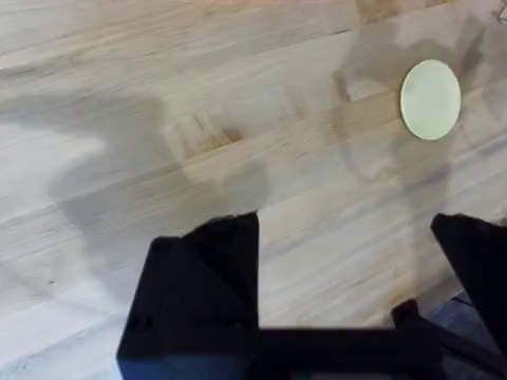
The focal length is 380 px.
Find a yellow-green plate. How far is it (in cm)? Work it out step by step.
Pixel: (429, 91)
Endpoints: (430, 60), (430, 139)
Span in pixels = 139 - 60 = 79 px
Physical span ~ 11.4 cm
Distance = focal length * physical span / span in pixels = 380 * 11.4 / 79 = 54.8 cm
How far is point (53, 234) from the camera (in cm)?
39.8
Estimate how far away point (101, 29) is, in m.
0.396
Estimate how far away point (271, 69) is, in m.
0.471
